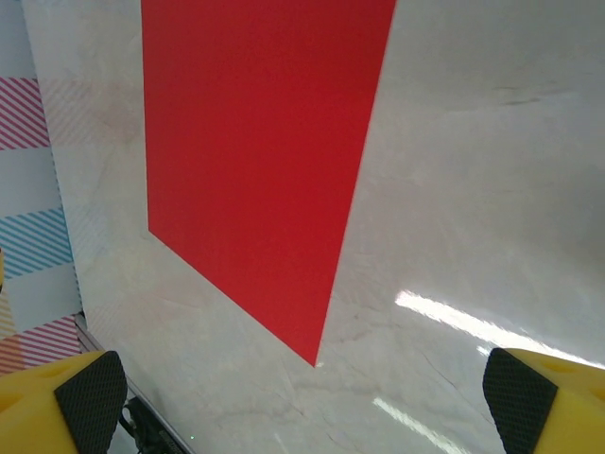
Q1. What is the range offset of the surface at (208, 434) behind the surface at (330, 172) (cm)? No need to be exact.
A1. by 17 centimetres

Q2. Which one is less deep in the scene, the surface at (65, 39) or the surface at (285, 165)?
A2. Looks like the surface at (285, 165).

Q3. How far back from the lens is the surface at (363, 277) (cm)? No need to be exact.
A3. It's about 17 centimetres away.

Q4. What's the straight distance from the surface at (208, 434) over to the surface at (324, 253) (cm)? No need to be exact.
A4. It comes to 25 centimetres.

Q5. Guess how far the surface at (253, 70) is from the lens. [cm] No need to be exact.
A5. The surface at (253, 70) sits about 18 centimetres away.

Q6. How far back from the lens is the surface at (324, 253) (cm)? No need to be exact.
A6. 18 centimetres.

